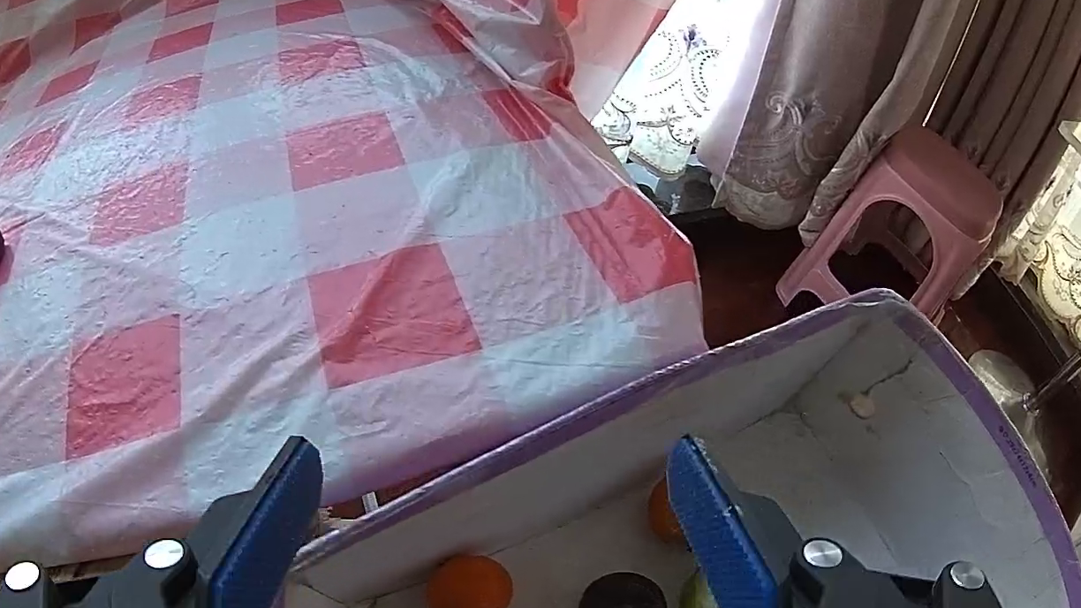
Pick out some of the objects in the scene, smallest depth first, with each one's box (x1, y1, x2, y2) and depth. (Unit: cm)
orange fruit: [647, 476, 686, 544], 23.9 cm
pink plastic stool: [776, 126, 1002, 321], 69.1 cm

